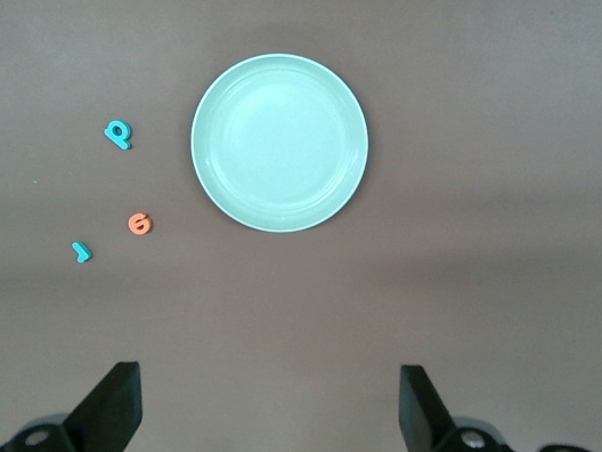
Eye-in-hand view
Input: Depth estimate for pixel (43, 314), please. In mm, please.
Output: 580 mm, roughly.
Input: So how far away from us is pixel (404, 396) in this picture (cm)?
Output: Roughly 14.0 cm from the viewpoint.
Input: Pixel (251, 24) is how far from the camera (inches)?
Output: About 18.9 in from the camera.
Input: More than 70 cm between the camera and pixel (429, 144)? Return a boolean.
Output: false
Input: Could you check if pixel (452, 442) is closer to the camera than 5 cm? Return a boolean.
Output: false
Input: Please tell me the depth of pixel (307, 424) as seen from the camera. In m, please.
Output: Somewhere near 0.615 m.
